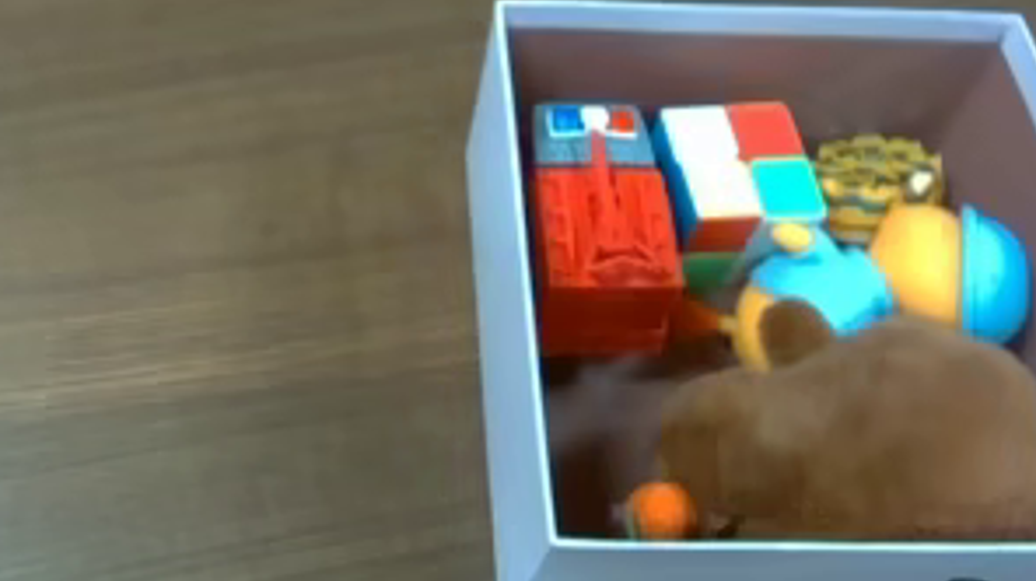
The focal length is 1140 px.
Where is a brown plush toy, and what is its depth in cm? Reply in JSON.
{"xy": [876, 442], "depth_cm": 31.8}
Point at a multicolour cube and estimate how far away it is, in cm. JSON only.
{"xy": [736, 162], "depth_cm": 40.8}
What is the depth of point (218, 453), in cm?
39.4
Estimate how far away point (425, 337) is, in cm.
42.2
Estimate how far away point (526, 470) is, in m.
0.321
